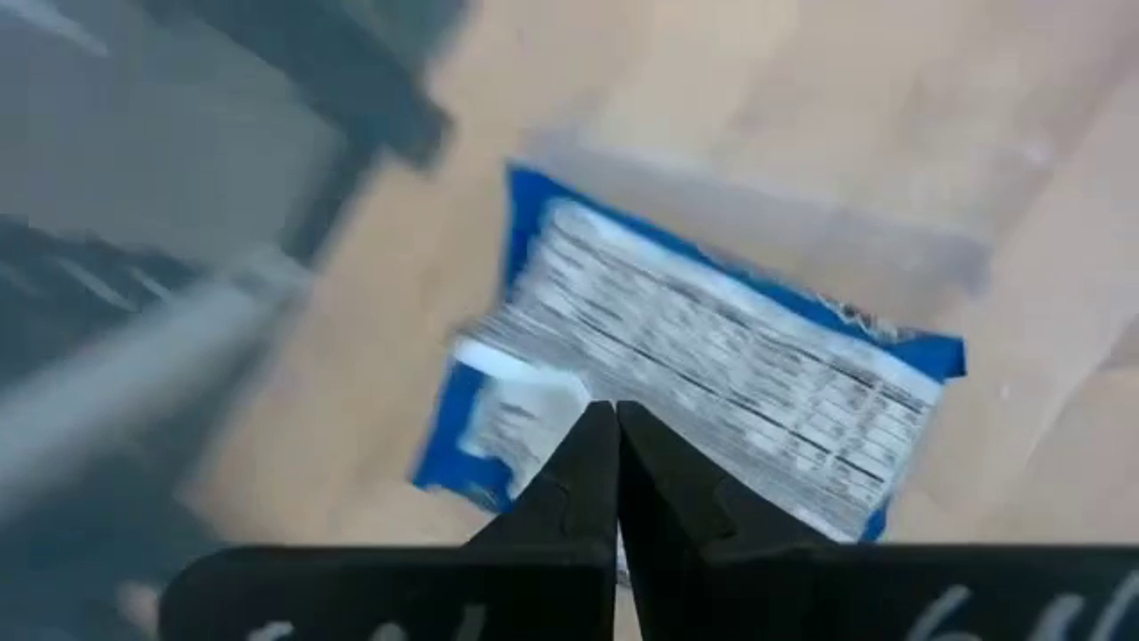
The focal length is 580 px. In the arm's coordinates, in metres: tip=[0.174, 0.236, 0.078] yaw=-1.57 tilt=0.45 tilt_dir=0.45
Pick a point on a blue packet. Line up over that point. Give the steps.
Blue packet: at (710, 358)
Going straight down, the gripper lands at: (645, 396)
Error right in the picture ~ 0.019 m
Error up in the picture ~ 0.011 m
Picture right, in the arm's axes = (cos(yaw), sin(yaw)) = (cos(-1.57), sin(-1.57)) = (0.001, -1.000)
Picture up, in the arm's axes = (-sin(yaw), cos(yaw)) = (1.000, 0.001)
Move = error right * picture right + error up * picture up = 0.019 * (0.001, -1.000) + 0.011 * (1.000, 0.001) = (0.011, -0.019) m
Goal = tip + move = (0.174, 0.236) + (0.011, -0.019) = (0.185, 0.217) m
Length of the move = sqrt(0.011**2 + (-0.019)**2) = 0.022 m
Already lined up (within 0.02 m)? 0.022 >= 0.02, so no
